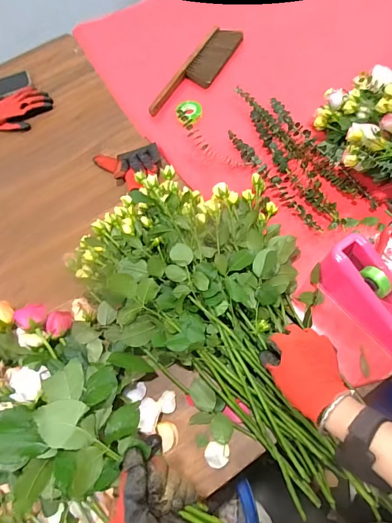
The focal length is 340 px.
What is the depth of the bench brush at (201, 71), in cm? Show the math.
Edge pixels: (225, 30), (153, 116)
True size across the line of sight ~ 29.2 cm
Size in pixels = sqrt((225 - 153)**2 + (116 - 30)**2) = 112 px
Distance from the camera = focal length * true size / size in pixels = 340 * 29.2 / 112 = 88.6 cm
